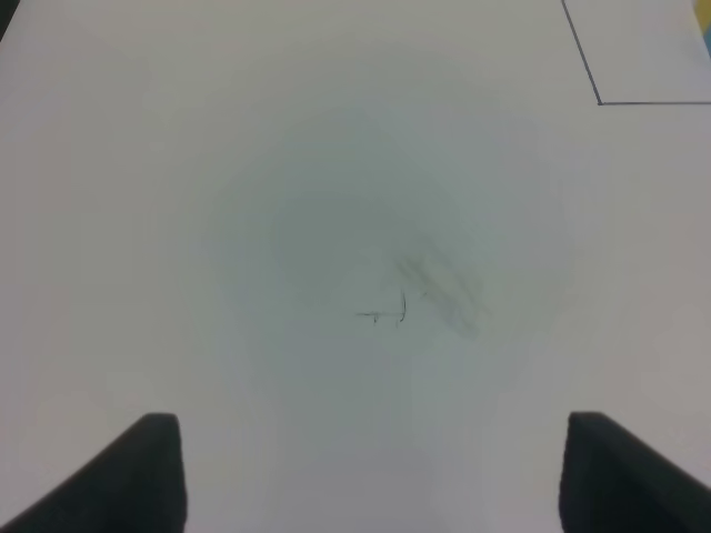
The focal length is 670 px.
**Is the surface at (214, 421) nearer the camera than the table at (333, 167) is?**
yes

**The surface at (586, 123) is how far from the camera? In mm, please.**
approximately 492 mm

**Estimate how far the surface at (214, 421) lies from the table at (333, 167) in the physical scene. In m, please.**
approximately 0.19 m

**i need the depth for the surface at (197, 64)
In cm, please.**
approximately 52 cm

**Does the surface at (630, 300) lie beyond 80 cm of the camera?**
no

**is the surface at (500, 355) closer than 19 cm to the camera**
no

